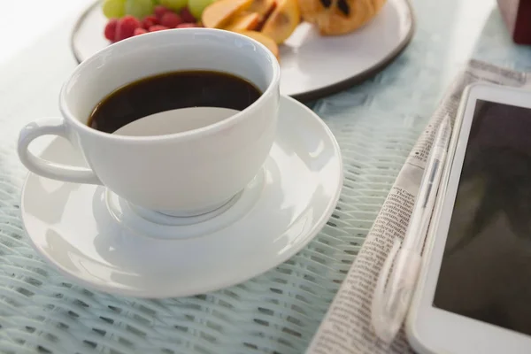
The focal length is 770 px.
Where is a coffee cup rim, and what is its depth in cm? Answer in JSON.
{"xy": [181, 134], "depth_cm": 31.2}
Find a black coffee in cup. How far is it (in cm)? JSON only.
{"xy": [173, 97], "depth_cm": 37.8}
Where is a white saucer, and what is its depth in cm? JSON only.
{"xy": [188, 243], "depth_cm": 34.0}
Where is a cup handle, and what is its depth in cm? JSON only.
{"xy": [47, 165], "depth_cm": 35.4}
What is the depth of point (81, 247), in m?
0.34
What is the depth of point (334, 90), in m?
0.45
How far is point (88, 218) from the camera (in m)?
0.36
